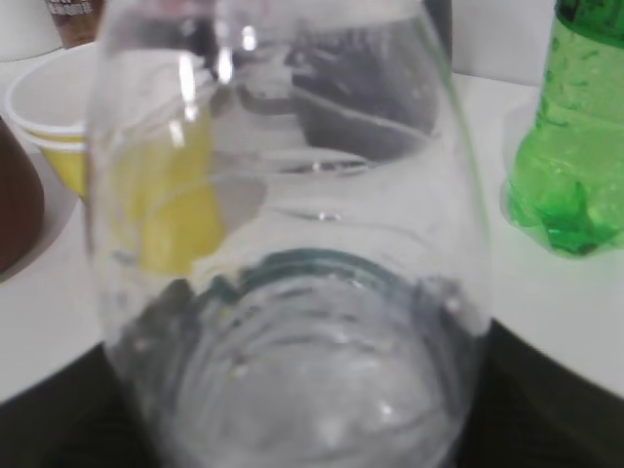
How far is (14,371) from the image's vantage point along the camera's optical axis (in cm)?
19.8

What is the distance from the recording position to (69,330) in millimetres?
211

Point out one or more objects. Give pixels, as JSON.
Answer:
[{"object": "bottle", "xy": [292, 245]}]

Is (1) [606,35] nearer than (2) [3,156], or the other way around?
(1) [606,35]

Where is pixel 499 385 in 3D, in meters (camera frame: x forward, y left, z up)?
(0.075, -0.029, -0.026)

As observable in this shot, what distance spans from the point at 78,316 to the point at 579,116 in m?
0.223

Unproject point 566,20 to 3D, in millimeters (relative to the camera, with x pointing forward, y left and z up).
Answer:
(162, -85, 66)

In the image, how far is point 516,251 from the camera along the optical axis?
0.723 ft

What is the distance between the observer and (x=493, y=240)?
227 mm

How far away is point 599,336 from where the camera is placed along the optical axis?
0.185 metres

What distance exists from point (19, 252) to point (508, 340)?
23.1cm

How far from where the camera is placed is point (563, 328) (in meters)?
0.189

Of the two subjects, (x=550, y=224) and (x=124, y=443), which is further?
(x=550, y=224)

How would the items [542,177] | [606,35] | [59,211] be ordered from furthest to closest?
[59,211]
[542,177]
[606,35]

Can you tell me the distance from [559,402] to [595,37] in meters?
0.133

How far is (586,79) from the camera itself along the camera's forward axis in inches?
6.60

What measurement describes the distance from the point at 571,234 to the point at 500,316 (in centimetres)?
5.1

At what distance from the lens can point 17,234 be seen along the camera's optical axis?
0.229 meters
